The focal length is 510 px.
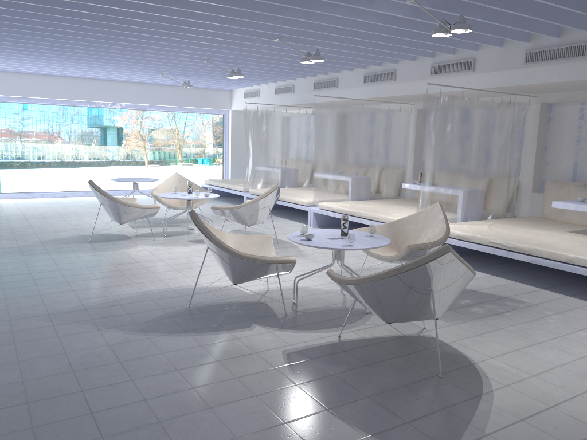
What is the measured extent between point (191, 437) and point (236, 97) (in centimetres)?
1047

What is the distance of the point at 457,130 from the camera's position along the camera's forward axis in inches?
237

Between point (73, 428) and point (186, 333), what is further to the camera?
point (186, 333)

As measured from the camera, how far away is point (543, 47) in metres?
5.54

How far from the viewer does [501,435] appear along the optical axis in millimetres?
2308

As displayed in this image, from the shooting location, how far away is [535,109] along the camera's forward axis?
673 cm

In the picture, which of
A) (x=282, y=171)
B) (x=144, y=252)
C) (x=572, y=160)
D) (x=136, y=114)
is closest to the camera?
(x=144, y=252)

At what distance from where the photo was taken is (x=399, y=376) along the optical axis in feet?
9.41

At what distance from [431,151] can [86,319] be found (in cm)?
403

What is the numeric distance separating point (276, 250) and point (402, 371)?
328 cm

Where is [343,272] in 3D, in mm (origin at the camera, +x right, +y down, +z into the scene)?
(498, 533, 5108)

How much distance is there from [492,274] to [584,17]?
2.68 metres

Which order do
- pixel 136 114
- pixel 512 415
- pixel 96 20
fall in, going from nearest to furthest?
pixel 512 415 < pixel 96 20 < pixel 136 114

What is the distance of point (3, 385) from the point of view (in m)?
2.63

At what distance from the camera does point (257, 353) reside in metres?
3.11

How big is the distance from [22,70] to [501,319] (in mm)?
9684

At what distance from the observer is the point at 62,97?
10211 mm

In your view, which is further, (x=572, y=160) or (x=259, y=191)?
(x=259, y=191)

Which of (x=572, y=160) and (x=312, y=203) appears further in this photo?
(x=312, y=203)

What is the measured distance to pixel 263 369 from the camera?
9.53ft

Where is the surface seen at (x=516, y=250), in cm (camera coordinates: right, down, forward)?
(212, 29, 483)

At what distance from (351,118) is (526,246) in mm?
3845

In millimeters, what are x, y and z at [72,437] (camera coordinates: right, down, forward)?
(-954, 940, 2196)
